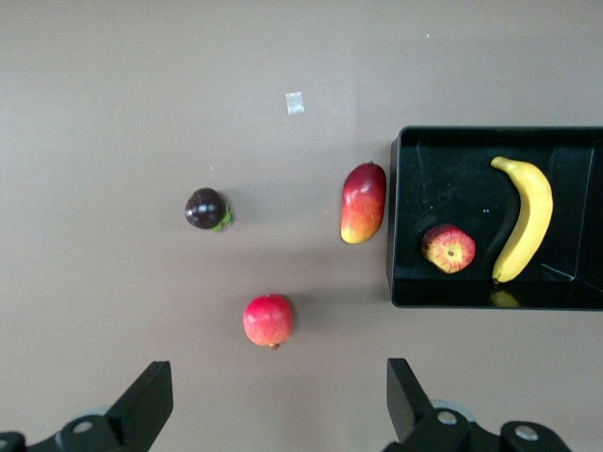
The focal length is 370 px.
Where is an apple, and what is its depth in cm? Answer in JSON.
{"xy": [449, 250], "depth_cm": 51.7}
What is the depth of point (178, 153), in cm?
57.3
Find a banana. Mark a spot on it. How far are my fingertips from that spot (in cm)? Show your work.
Where the fingertips would meet: at (281, 368), depth ≈ 16.4 cm
Banana: at (524, 217), depth ≈ 54.5 cm
Forward = object depth - fingertip depth = 54.5 - 16.4 = 38.1 cm
Right of the fingertips ≈ 34.1 cm
Down from the fingertips ≈ -8.2 cm
Total distance = √(forward² + right² + down²) = √(38.1² + 34.1² + (-8.2)²) = 51.8 cm
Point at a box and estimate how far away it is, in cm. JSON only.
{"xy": [404, 227], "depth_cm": 57.8}
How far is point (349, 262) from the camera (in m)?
0.59
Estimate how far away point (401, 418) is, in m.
0.13
